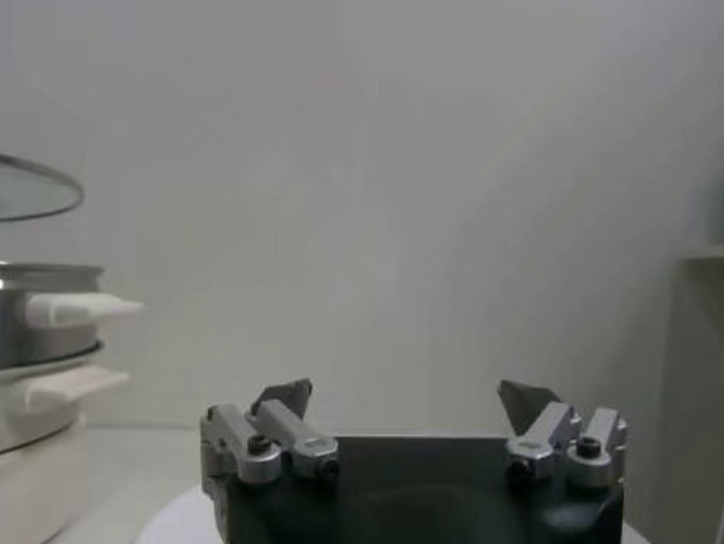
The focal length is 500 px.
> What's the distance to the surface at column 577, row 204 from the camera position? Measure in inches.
The depth is 30.8 inches.
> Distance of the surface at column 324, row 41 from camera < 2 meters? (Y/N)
Y
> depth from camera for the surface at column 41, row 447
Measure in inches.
Close to 15.1 inches.
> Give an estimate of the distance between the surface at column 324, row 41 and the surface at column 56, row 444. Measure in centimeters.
It comes to 61.2 centimeters.
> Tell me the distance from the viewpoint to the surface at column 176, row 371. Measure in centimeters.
71.8 centimeters from the camera.
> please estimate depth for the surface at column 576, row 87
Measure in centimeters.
Its depth is about 77.8 centimeters.
